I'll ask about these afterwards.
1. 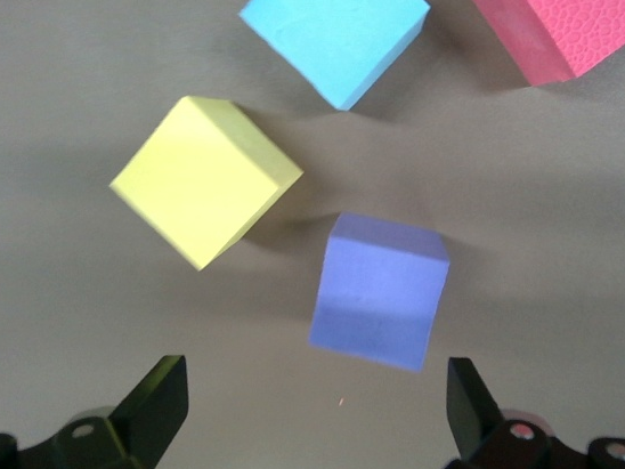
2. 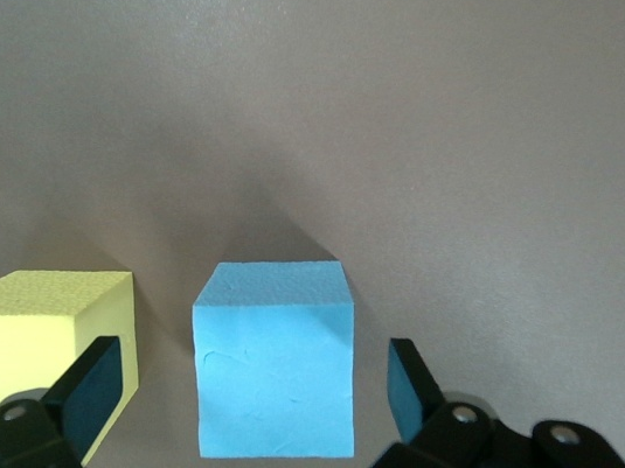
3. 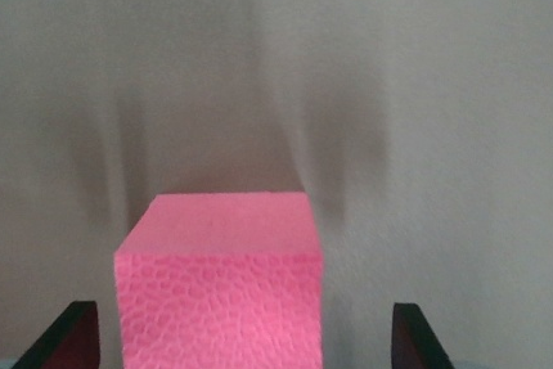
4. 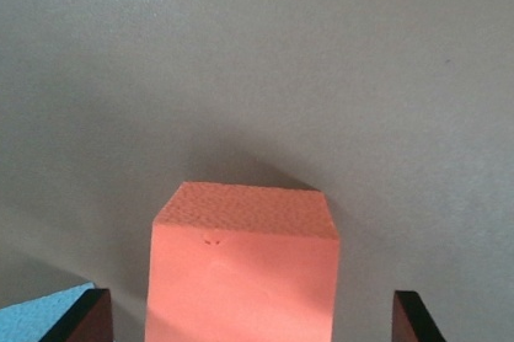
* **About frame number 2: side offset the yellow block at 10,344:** 9cm to the left
